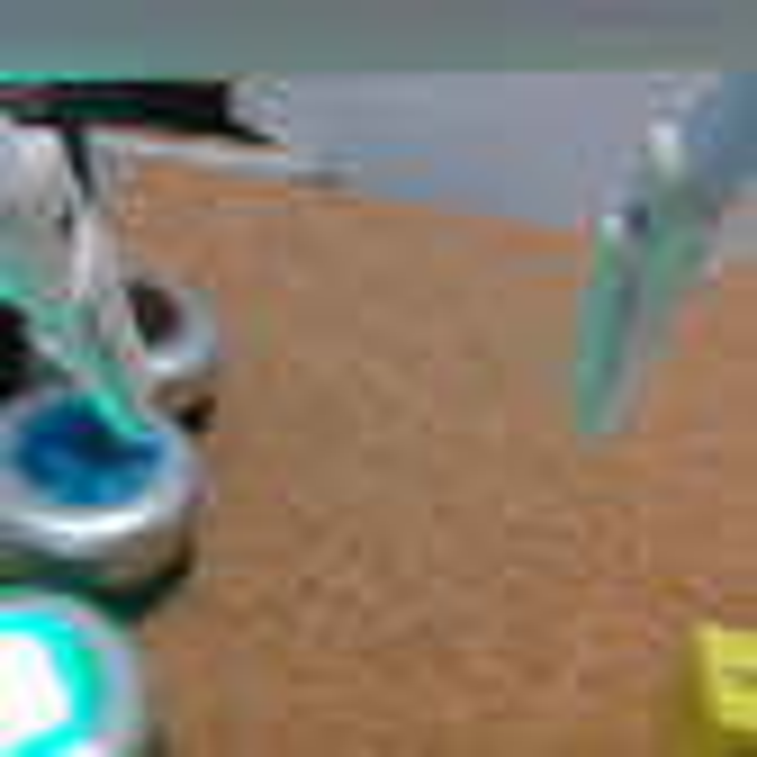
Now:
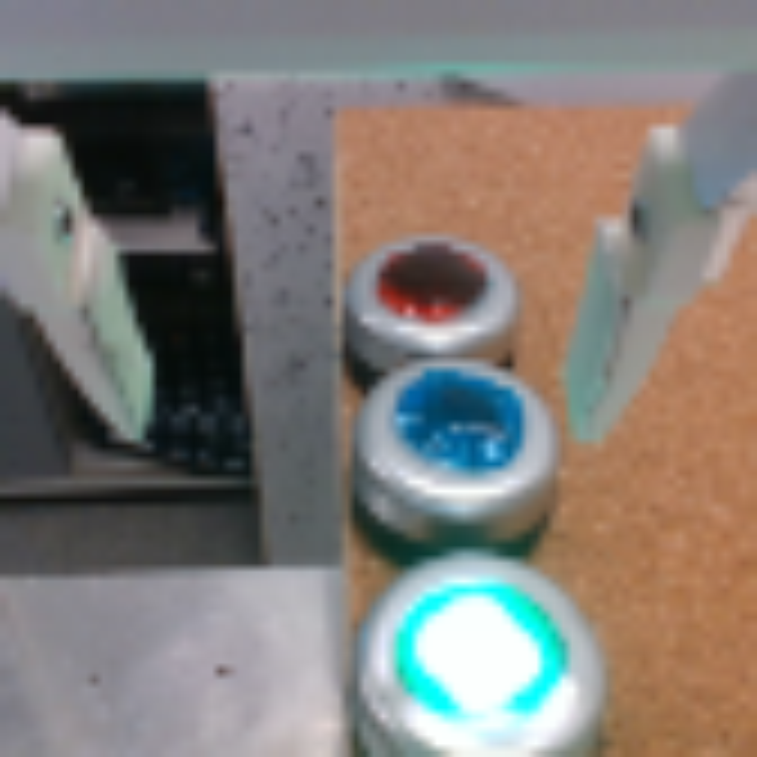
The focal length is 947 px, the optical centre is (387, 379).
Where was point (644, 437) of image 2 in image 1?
[321, 509]
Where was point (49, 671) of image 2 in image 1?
out of view
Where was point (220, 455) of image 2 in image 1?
hidden
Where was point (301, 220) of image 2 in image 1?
hidden
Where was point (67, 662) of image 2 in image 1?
out of view
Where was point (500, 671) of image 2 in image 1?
[5, 717]
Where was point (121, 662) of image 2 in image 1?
out of view
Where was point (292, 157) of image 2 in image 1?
hidden
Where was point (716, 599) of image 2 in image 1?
[334, 681]
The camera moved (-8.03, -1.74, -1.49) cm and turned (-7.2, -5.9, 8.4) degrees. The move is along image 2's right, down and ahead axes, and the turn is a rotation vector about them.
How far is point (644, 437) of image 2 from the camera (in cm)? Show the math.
Match in image 1: (321, 509)
Lens distortion: small
Corrected for the turn = (321, 509) rotated by (7.2, 5.9, -8.4) degrees = (429, 390)
Parallax in x = 429 − 644 = -215 px
Pixels from centre = 429 − 387 = 42 px
Depth = (focal length × move right − pixels from centre × move ahead) ÷ parallax = (947 × (-8.03) − 42 × (-1.49)) ÷ (-215) = (-7604.41 − (-62.58)) ÷ (-215) = -7541.83 ÷ (-215) = 35.1 cm
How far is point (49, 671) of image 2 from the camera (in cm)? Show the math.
Match in image 1: out of view, so can't triangulate
Depth by eye ≈ 75.5 cm
